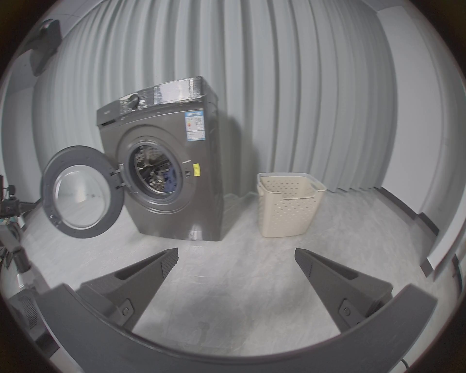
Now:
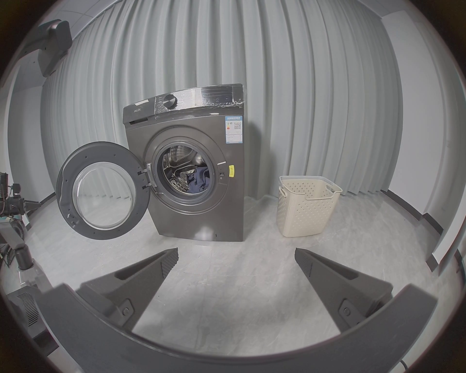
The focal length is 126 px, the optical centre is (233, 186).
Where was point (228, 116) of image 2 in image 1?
[187, 112]
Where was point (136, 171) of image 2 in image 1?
[108, 172]
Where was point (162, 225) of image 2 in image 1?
[141, 224]
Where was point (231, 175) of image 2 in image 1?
[196, 174]
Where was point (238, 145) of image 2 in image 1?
[200, 142]
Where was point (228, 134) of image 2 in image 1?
[190, 130]
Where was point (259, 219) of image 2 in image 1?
[240, 217]
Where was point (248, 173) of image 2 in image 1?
[230, 169]
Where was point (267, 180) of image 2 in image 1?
[251, 177]
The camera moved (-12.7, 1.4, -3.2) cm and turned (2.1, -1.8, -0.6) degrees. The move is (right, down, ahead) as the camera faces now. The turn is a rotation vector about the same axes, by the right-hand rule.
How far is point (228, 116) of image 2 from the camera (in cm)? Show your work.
Same point in image 1: (187, 112)
Lens distortion: too large to triangulate
Depth ~ 45.4 cm
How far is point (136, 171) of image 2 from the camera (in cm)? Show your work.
Same point in image 1: (108, 172)
Lens distortion: too large to triangulate
Depth ~ 50.2 cm
